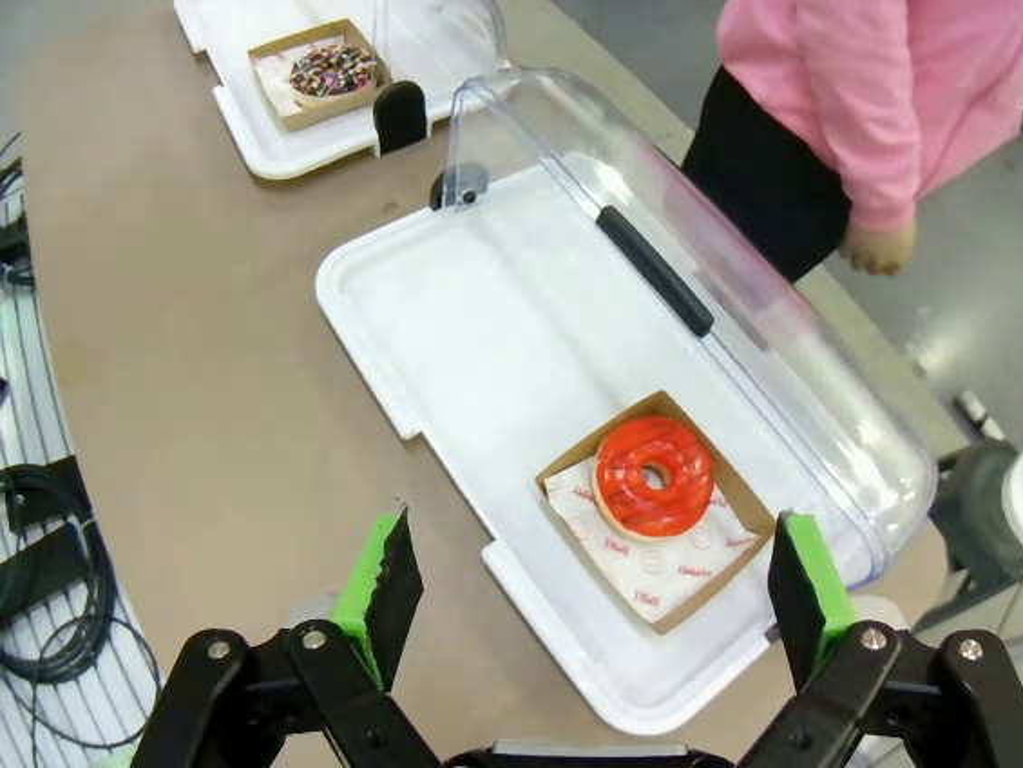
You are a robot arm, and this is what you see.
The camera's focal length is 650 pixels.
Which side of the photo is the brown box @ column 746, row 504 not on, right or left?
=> left
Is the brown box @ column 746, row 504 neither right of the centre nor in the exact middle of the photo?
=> no
